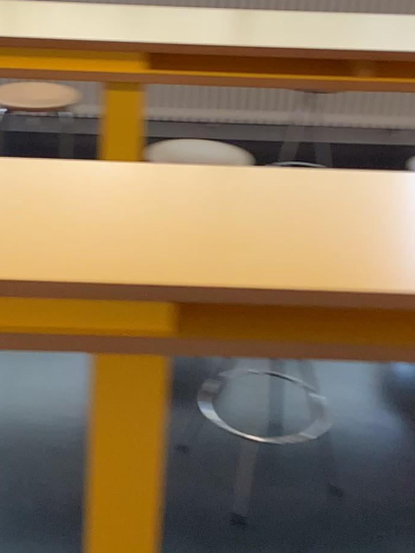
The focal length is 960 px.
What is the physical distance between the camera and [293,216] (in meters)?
1.63

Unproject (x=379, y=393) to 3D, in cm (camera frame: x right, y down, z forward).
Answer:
(48, 33, 277)

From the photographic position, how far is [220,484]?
2.38 meters

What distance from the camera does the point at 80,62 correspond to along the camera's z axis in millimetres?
2777

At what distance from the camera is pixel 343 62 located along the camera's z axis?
2.81 metres

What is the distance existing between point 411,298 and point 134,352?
41cm

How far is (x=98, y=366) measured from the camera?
147 centimetres

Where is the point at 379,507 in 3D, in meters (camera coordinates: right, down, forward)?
(0.41, 0.55, 2.36)

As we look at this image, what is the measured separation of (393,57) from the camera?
284cm

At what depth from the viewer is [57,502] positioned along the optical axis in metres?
2.27

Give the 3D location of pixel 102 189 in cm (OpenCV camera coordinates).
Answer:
(-18, -15, 167)

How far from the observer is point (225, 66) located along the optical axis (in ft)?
9.06

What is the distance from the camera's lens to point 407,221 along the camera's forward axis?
1.65m
